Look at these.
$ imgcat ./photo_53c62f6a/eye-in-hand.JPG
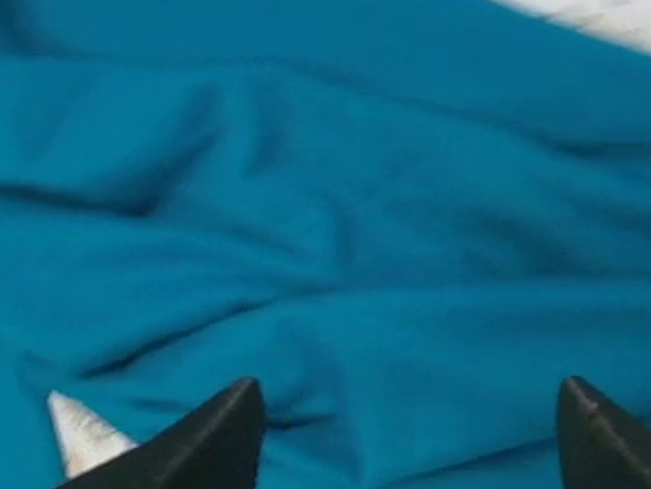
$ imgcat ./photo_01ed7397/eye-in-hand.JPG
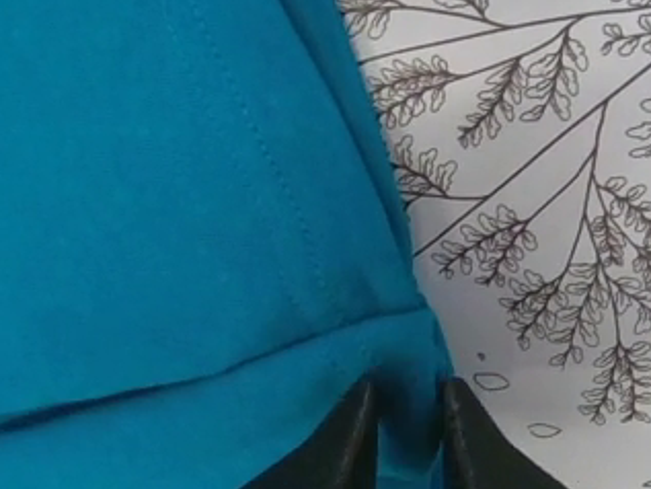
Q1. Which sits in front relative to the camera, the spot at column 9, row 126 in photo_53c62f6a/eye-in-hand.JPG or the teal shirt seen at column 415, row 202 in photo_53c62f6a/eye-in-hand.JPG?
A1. The teal shirt seen at column 415, row 202 in photo_53c62f6a/eye-in-hand.JPG

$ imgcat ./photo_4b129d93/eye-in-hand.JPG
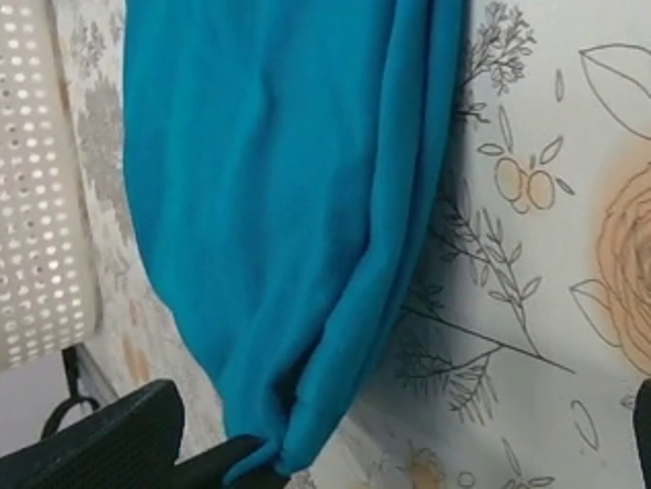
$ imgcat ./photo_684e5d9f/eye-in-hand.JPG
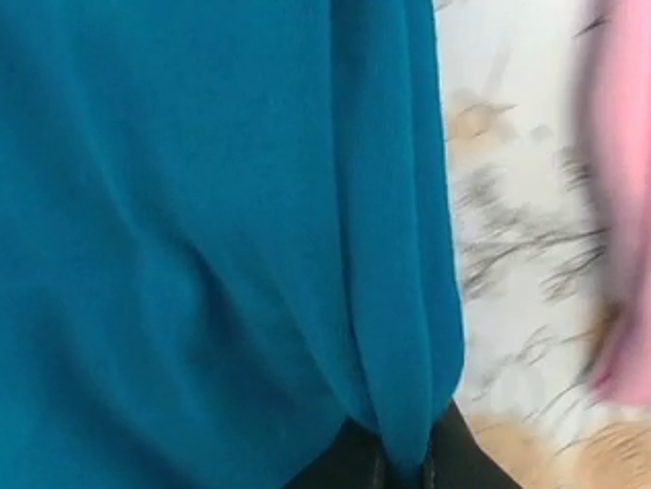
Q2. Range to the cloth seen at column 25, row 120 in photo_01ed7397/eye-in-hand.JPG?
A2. About 157 mm

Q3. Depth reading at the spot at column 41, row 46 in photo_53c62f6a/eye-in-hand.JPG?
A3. About 328 mm

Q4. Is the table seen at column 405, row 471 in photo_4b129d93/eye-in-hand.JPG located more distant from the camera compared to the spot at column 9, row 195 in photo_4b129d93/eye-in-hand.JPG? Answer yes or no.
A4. No

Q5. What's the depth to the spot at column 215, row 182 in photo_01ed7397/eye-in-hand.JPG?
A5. About 152 mm

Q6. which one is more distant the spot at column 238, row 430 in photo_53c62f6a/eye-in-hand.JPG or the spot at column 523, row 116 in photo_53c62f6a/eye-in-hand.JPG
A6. The spot at column 523, row 116 in photo_53c62f6a/eye-in-hand.JPG

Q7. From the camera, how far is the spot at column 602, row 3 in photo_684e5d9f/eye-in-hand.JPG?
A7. About 187 mm

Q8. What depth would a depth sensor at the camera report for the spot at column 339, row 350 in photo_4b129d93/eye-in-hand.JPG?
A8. About 186 mm

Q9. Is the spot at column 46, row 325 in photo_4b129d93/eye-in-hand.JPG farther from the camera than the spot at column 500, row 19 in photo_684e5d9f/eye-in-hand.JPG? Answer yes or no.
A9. Yes

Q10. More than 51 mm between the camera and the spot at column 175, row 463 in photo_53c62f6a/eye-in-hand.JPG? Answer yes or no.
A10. Yes

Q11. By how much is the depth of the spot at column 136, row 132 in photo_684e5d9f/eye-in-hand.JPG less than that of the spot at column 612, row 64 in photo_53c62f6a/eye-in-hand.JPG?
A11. 67 mm

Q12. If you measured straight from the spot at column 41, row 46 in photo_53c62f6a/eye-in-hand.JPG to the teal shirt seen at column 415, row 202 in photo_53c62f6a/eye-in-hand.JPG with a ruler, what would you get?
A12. About 168 mm

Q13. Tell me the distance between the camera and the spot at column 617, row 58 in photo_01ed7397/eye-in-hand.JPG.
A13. About 131 mm

